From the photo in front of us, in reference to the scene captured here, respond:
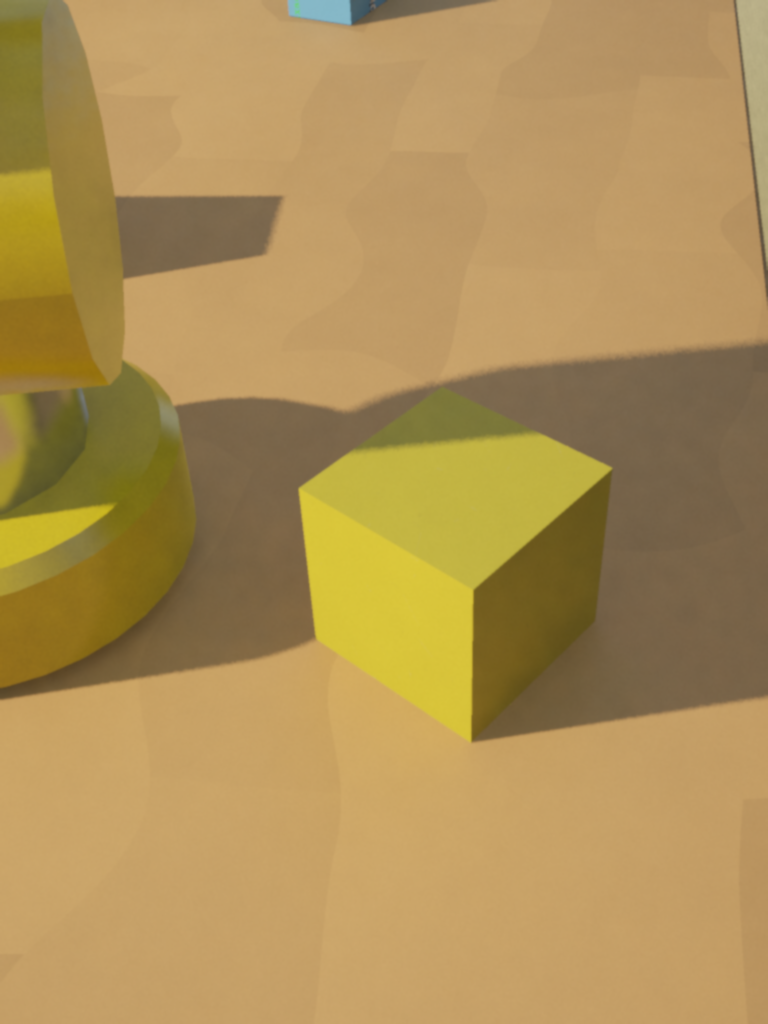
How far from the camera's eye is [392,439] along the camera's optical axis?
10.29 inches

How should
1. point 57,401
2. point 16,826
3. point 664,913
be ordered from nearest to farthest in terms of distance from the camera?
point 664,913
point 16,826
point 57,401

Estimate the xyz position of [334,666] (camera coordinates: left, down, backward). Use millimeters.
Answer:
(11, 36, -275)

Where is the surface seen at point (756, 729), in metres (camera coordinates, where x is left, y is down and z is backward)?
(-0.080, 0.047, -0.257)

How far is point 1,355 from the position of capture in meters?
0.229

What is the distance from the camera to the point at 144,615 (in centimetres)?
28.4

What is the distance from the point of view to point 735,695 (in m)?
0.264

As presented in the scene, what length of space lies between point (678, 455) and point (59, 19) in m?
0.190

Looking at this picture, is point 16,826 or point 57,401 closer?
point 16,826

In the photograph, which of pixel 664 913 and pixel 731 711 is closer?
pixel 664 913

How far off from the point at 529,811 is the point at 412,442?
0.082 m

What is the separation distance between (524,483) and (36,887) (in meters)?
0.127

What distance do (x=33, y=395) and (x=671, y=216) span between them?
0.260 metres

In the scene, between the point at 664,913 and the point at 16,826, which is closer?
the point at 664,913

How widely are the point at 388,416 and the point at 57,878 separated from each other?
16.3 cm

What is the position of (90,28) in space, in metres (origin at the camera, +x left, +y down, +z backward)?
(0.147, -0.243, -0.597)

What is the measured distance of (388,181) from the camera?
0.458m

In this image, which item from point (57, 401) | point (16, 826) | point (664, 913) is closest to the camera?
point (664, 913)

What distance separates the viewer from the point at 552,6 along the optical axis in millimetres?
594

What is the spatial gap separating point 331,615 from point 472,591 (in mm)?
53

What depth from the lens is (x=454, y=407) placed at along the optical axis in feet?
0.883

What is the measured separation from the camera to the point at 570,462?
253mm

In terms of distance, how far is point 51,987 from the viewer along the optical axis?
219 mm
